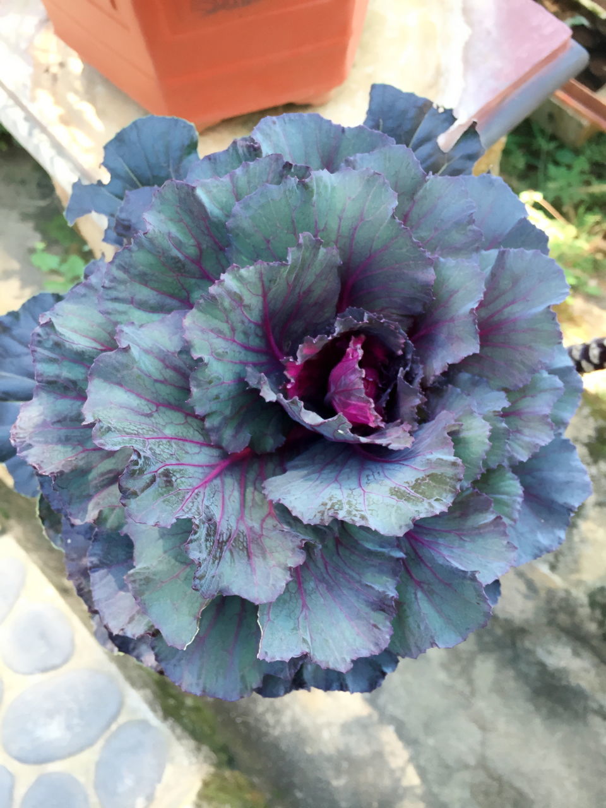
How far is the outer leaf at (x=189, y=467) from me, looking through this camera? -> Roughly 450 millimeters.
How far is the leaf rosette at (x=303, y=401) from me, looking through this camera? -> Roughly 491 millimeters.
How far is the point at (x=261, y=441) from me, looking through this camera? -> Roughly 484 millimeters.
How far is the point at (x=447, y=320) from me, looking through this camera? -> Roughly 471 millimeters.
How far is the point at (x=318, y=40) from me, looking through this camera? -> Roughly 636 millimeters.
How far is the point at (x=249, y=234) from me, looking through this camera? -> Roughly 454 millimeters.
